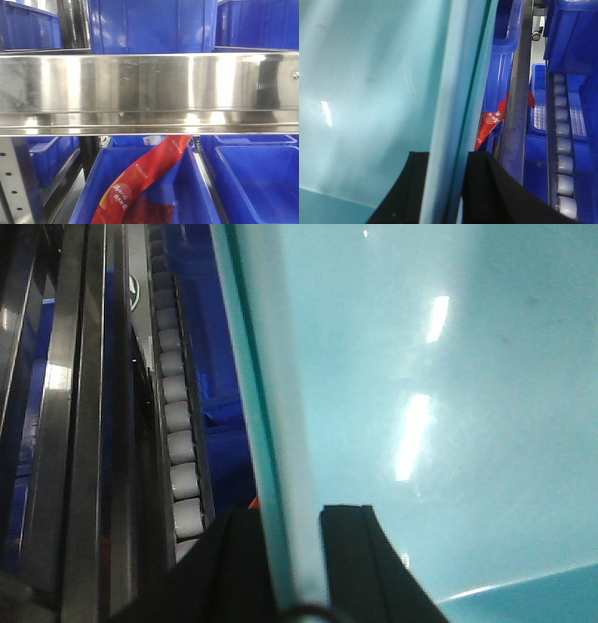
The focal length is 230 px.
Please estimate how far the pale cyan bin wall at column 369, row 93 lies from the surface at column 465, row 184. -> about 0.140 m
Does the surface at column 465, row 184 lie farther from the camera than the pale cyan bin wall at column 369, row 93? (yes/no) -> no
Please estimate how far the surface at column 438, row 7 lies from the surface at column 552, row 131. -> about 0.352 m
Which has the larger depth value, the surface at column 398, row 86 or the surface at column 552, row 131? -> the surface at column 552, row 131
